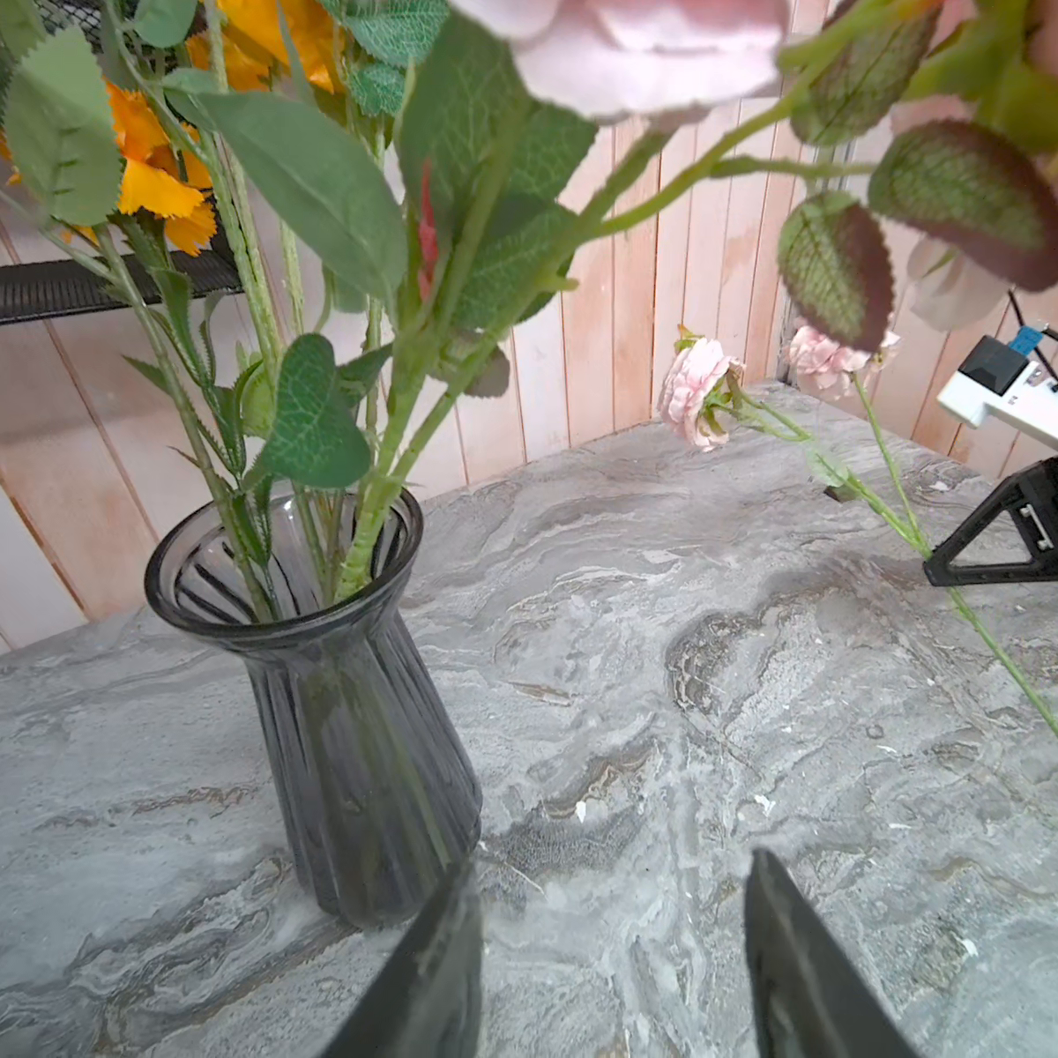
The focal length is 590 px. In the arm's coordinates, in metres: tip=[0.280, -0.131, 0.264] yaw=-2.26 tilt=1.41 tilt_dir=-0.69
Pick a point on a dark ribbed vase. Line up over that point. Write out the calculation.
Dark ribbed vase: pixel (377, 787)
Where the gripper would land: below the image
Offset right in the image: about -0.108 m
Offset up in the image: about 0.109 m
Image right, in the arm's axes = (cos(yaw), sin(yaw)) = (cos(-2.26), sin(-2.26)) = (-0.636, -0.772)
Image up, in the arm's axes = (-sin(yaw), cos(yaw)) = (0.772, -0.636)
Move = offset right * image right + offset up * image up = -0.108 * (-0.636, -0.772) + 0.109 * (0.772, -0.636) = (0.153, 0.014) m
New position = tip + move = (0.280, -0.131) + (0.153, 0.014) = (0.433, -0.117) m
Length of the move = sqrt(0.153^2 + 0.014^2) = 0.154 m
Already lined up (within 0.02 m)? 0.154 >= 0.02, so no
